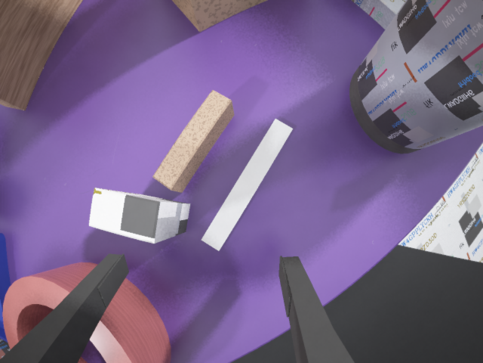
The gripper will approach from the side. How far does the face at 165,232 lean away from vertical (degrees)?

0

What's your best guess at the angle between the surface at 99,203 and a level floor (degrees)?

0

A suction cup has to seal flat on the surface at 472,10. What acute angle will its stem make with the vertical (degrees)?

90

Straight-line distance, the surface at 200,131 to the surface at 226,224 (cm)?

5.2

